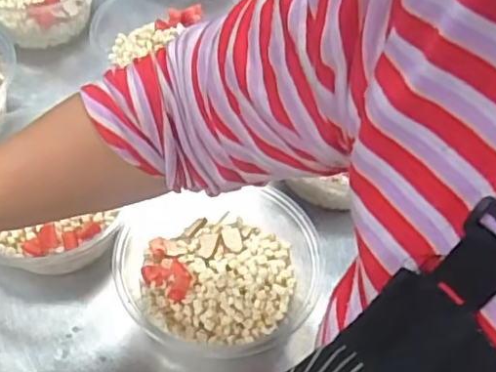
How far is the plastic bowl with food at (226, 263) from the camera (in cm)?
53.4
